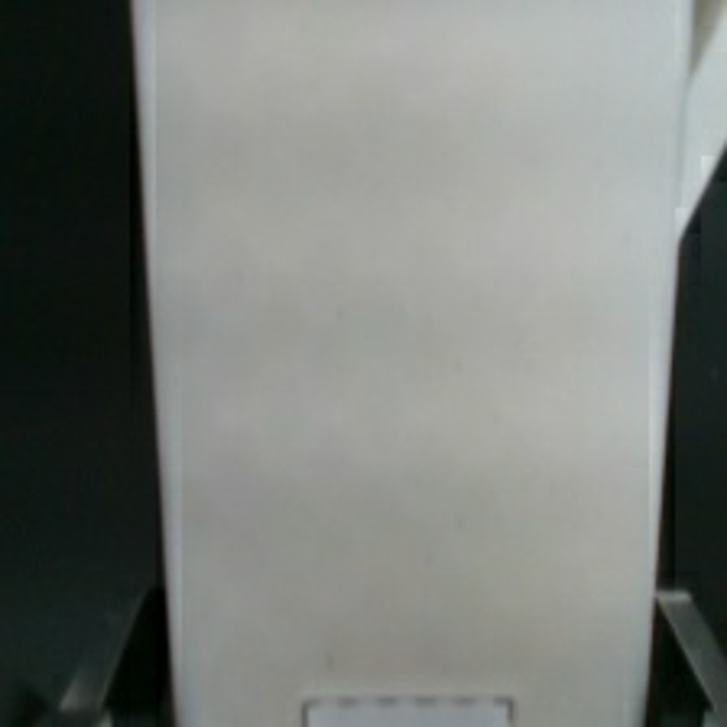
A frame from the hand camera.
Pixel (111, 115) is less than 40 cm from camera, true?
yep
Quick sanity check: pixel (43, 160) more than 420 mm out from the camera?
nope
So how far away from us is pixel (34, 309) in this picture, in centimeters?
Approximately 22.9 cm.
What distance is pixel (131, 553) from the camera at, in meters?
I'd estimate 0.246 m.
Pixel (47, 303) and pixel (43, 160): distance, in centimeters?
My estimate is 3.5 cm.
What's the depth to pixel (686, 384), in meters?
It's 0.238 m away.
